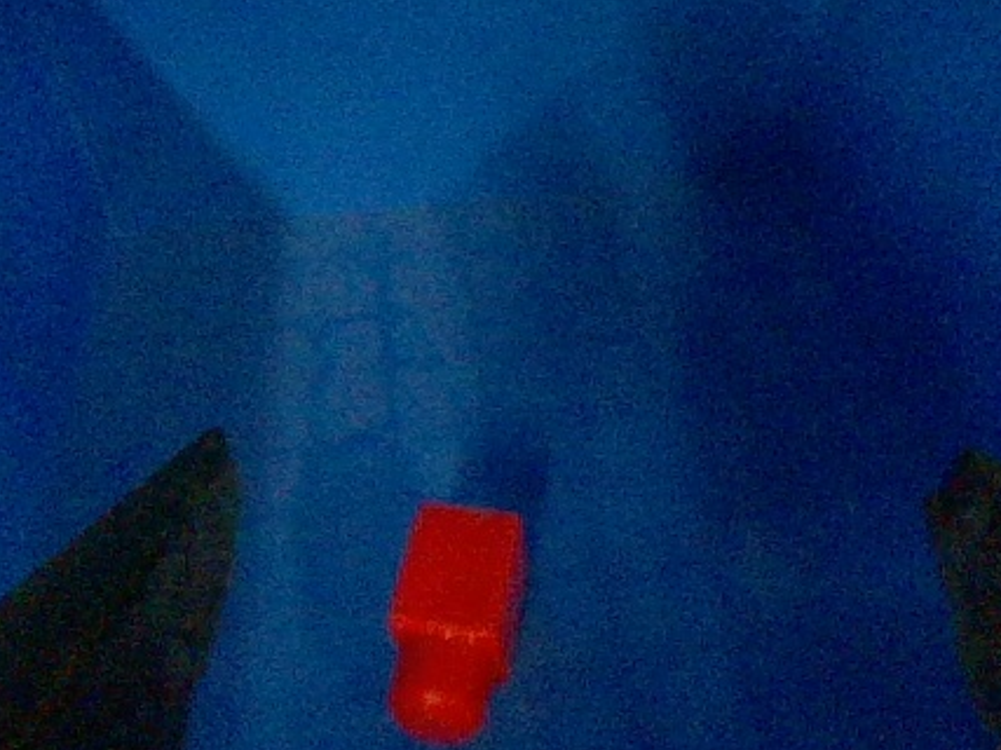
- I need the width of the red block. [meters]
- About 0.032 m.
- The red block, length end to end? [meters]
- About 0.057 m.
